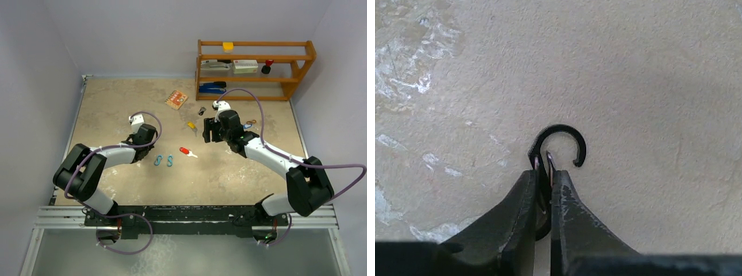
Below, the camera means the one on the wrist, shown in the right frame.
- 3D dist the point at (468, 132) to the point at (585, 218) (mm): 77
- sensor-to-point at (629, 161) distance (mm): 157
- estimated depth of the point at (583, 119) (mm): 155
- the point at (399, 76) depth (mm): 149
- the point at (585, 218) distance to camera (mm): 94
